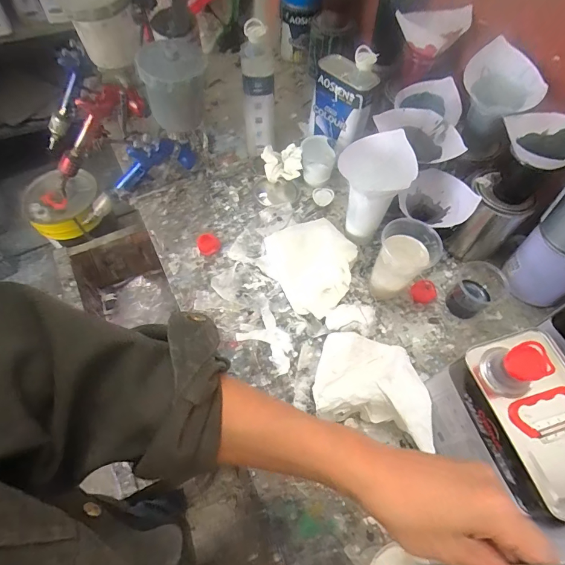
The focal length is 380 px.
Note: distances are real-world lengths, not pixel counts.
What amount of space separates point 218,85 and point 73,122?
1.254ft

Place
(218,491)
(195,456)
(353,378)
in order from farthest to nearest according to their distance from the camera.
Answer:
(218,491) > (353,378) > (195,456)

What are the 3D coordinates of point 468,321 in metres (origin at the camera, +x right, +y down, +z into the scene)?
(0.314, 0.066, 0.636)

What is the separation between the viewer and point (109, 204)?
0.79 metres

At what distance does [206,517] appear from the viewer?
4.008 ft

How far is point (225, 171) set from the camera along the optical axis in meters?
0.80

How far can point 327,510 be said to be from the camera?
0.49 metres

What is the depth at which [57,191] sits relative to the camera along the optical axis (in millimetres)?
1460

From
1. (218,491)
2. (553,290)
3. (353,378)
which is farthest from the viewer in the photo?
(218,491)

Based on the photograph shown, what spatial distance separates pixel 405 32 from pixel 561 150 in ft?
1.14

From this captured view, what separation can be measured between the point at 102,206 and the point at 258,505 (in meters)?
1.03

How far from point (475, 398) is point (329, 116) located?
577 mm

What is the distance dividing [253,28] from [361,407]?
2.256ft

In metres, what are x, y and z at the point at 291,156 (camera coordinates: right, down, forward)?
(0.018, -0.247, 0.734)

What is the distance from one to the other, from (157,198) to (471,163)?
1.975 ft

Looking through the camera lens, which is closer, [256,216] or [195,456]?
[195,456]

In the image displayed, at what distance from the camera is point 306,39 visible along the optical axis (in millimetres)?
951

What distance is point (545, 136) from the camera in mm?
551

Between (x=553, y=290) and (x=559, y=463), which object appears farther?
(x=553, y=290)

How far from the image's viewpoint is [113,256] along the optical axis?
2.783 ft

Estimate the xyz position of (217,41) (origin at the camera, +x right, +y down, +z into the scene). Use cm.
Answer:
(-24.5, -90.9, 141.6)

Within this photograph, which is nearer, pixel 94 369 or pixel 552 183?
pixel 94 369

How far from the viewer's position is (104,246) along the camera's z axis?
31.83 inches
